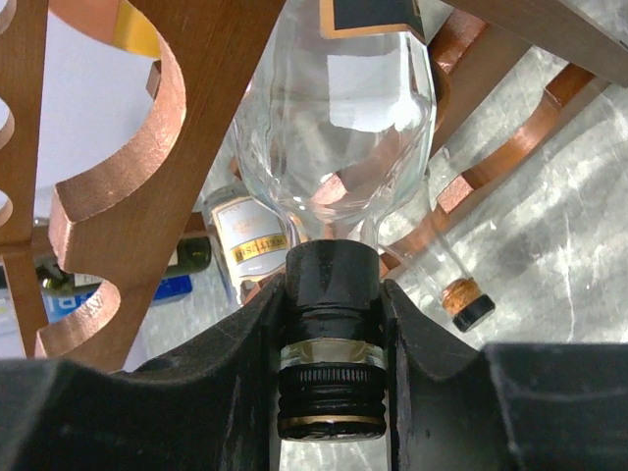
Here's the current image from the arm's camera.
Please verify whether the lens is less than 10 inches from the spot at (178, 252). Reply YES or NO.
NO
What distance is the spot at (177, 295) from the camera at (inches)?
27.8 inches
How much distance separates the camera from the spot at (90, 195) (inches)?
4.9 inches
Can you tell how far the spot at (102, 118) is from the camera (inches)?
29.9 inches
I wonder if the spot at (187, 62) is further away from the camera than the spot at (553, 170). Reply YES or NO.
NO
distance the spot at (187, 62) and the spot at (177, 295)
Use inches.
25.6 inches
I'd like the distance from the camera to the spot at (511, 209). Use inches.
11.2 inches
